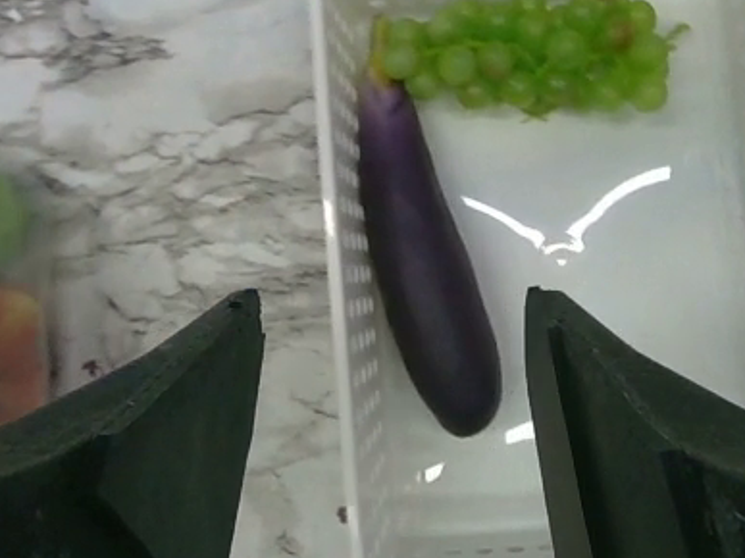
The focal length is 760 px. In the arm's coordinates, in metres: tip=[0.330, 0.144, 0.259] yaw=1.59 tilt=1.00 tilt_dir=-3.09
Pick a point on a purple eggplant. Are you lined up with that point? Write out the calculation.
Purple eggplant: at (426, 278)
Spot straight below the gripper: (437, 309)
Error right in the image ≈ -0.005 m
Error up in the image ≈ 0.014 m
Image right, in the arm's axes = (cos(yaw), sin(yaw)) = (cos(1.59), sin(1.59)) = (-0.019, 1.000)
Image up, in the arm's axes = (-sin(yaw), cos(yaw)) = (-1.000, -0.019)
Move = error right × image right + error up × image up = -0.005 × (-0.019, 1.000) + 0.014 × (-1.000, -0.019) = (-0.014, -0.005) m
Target = tip + move = (0.330, 0.144) + (-0.014, -0.005) = (0.316, 0.139) m
Distance to move = √((-0.014)² + (-0.005)²) = 0.015 m
Lined up (within 0.02 m)? 0.015 < 0.02, so yes
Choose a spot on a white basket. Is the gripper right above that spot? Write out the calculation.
White basket: at (692, 220)
Spot straight below the gripper: (437, 309)
Error right in the image ≈ 0.127 m
Error up in the image ≈ 0.043 m
Image right, in the arm's axes = (cos(yaw), sin(yaw)) = (cos(1.59), sin(1.59)) = (-0.019, 1.000)
Image up, in the arm's axes = (-sin(yaw), cos(yaw)) = (-1.000, -0.019)
Move = error right × image right + error up × image up = 0.127 × (-0.019, 1.000) + 0.043 × (-1.000, -0.019) = (-0.045, 0.126) m
Target = tip + move = (0.330, 0.144) + (-0.045, 0.126) = (0.285, 0.270) m
Distance to move = √((-0.045)² + 0.126²) = 0.134 m
Lined up (within 0.02 m)? 0.134 ≥ 0.02, so no
